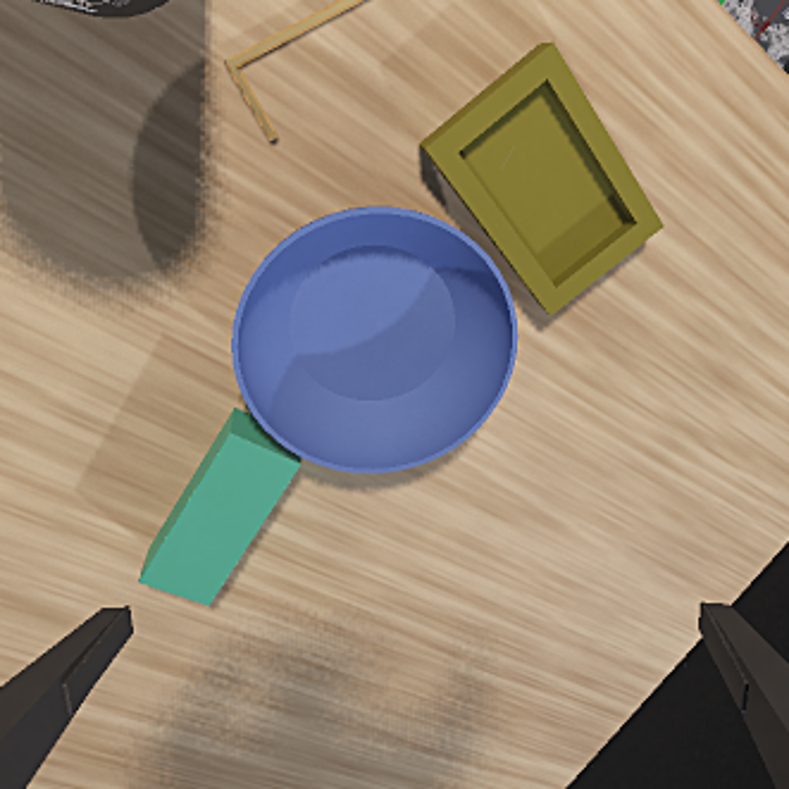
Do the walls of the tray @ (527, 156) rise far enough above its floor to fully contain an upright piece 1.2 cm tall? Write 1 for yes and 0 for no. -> 0
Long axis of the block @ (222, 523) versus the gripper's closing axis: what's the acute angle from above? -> 55°
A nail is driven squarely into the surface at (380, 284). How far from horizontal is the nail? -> 90°
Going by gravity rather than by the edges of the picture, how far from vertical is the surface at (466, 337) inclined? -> 49°
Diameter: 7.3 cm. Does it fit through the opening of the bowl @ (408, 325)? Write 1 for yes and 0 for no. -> 1
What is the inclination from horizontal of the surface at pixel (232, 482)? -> 0°
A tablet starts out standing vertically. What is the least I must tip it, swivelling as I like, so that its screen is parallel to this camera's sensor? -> 64°
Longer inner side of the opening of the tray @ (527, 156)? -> 6.8 cm
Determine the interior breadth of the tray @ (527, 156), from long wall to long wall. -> 4.2 cm
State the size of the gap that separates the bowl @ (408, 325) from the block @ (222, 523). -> 0.9 cm
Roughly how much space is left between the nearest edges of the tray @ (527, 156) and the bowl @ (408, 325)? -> 1.0 cm
